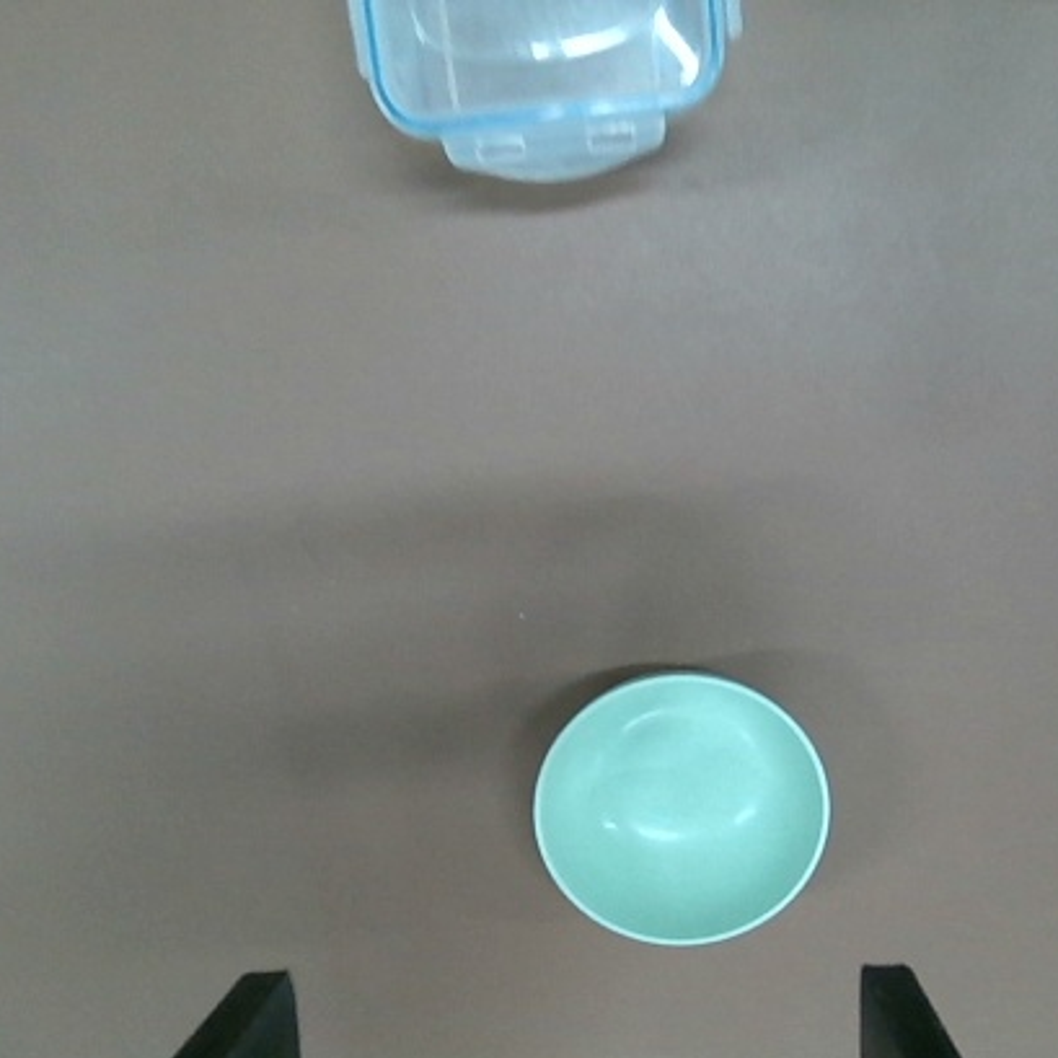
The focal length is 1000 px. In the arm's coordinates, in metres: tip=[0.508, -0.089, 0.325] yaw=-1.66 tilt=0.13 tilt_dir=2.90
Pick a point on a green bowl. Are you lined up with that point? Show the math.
Green bowl: at (681, 795)
Spot straight below the gripper: (629, 583)
Offset right in the picture ≈ 0.025 m
Offset up in the picture ≈ -0.107 m
Picture right, in the arm's axes = (cos(yaw), sin(yaw)) = (cos(-1.66), sin(-1.66)) = (-0.089, -0.996)
Picture up, in the arm's axes = (-sin(yaw), cos(yaw)) = (0.996, -0.089)
Move = offset right × picture right + offset up × picture up = 0.025 × (-0.089, -0.996) + (-0.107) × (0.996, -0.089) = (-0.109, -0.015) m
Goal = tip + move = (0.508, -0.089) + (-0.109, -0.015) = (0.399, -0.104) m
Length of the move = √((-0.109)² + (-0.015)²) = 0.110 m
Lined up (within 0.02 m)? 0.110 ≥ 0.02, so no
